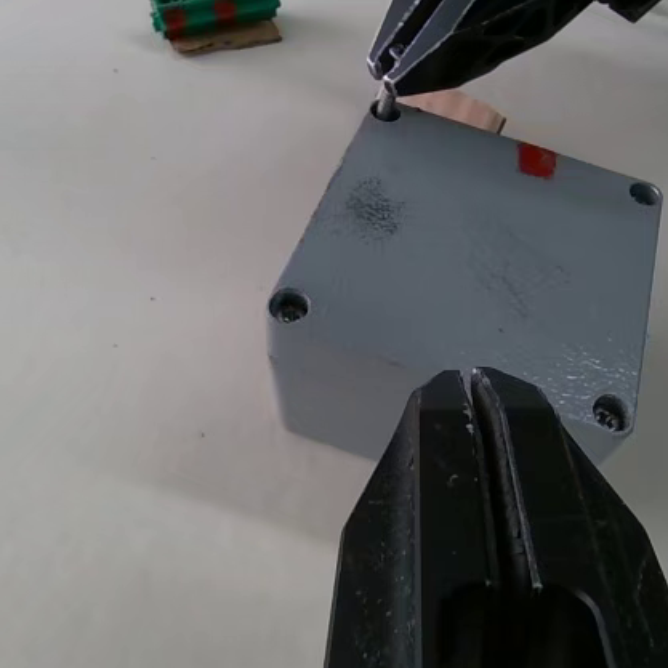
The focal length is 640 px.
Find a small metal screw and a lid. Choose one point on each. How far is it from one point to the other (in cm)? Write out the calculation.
Small metal screw: pixel (386, 103), depth ~ 15.4 cm
Lid: pixel (487, 265), depth ~ 13.9 cm
Difference in the image plane ~ 4.7 cm
Depth difference = 15.4 - 13.9 = 1.5 cm
Total distance = sqrt(difference in the image plane**2 + depth difference**2) = sqrt(4.7**2 + 1.5**2) = 4.9 cm
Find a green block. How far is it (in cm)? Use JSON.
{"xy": [217, 4], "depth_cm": 23.8}
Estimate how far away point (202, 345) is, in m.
0.183
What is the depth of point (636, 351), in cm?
13.4
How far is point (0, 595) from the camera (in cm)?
14.6
